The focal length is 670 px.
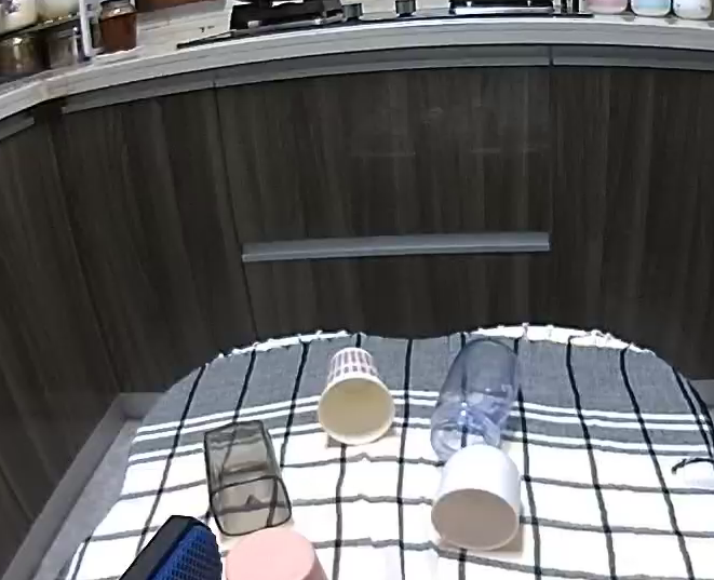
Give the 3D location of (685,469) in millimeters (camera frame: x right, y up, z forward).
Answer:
(291, -162, 530)

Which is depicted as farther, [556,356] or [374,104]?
[374,104]

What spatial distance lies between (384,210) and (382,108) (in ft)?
0.623

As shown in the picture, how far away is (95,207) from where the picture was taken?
1.312 metres

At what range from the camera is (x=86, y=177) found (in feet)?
4.214

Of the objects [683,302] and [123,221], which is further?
[123,221]

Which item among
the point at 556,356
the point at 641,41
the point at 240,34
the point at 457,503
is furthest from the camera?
the point at 240,34

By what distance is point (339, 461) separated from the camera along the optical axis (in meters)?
0.619

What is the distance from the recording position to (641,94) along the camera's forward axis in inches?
40.86

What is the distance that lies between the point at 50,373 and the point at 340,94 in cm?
78.7

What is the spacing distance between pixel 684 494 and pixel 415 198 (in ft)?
2.607

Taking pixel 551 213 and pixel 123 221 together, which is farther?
pixel 123 221

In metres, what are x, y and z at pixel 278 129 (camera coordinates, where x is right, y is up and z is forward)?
(-0.149, 0.289, 1.180)

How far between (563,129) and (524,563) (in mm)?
826

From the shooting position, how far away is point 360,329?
4.368ft

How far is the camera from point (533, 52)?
1.044 meters

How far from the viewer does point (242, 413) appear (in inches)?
27.96

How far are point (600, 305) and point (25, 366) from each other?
1124mm

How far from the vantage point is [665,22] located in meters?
1.018

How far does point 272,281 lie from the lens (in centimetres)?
131.9

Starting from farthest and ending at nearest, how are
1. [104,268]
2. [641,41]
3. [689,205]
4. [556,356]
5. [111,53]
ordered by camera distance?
[111,53]
[104,268]
[689,205]
[641,41]
[556,356]

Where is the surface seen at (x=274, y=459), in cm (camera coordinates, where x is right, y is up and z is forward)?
(-7.8, -15.3, 59.4)

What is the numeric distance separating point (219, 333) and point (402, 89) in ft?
2.084
